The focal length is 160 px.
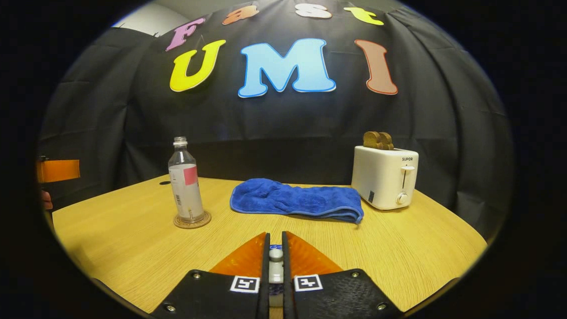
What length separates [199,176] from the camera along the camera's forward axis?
0.645m

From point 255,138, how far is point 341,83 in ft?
1.318

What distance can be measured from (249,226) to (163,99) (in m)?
0.805

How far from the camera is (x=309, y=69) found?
19.77 inches

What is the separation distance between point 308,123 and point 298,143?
87mm

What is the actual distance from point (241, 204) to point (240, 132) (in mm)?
323

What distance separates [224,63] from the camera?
1.772 feet

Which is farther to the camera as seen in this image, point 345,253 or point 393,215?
point 393,215

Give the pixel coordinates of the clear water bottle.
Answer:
(185,182)

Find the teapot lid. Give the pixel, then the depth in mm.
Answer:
(275, 255), 95 mm

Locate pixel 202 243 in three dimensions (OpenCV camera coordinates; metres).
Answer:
(-0.139, 0.164, 0.212)

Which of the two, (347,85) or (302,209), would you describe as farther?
(347,85)

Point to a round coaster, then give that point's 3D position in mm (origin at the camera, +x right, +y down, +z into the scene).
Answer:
(192,221), at (-194, 150, 274)

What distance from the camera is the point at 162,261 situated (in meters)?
0.136

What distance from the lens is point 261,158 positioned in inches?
22.95

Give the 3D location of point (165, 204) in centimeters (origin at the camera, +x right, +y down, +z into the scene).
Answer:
(-34.2, 14.6, 35.1)

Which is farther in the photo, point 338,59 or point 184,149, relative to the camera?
point 338,59

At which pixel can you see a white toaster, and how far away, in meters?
(385, 177), 0.314 meters

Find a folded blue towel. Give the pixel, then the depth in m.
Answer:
(298,199), 0.379 m

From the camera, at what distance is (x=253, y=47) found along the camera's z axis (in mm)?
518

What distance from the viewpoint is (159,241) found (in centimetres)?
18.6

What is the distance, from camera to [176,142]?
271 millimetres
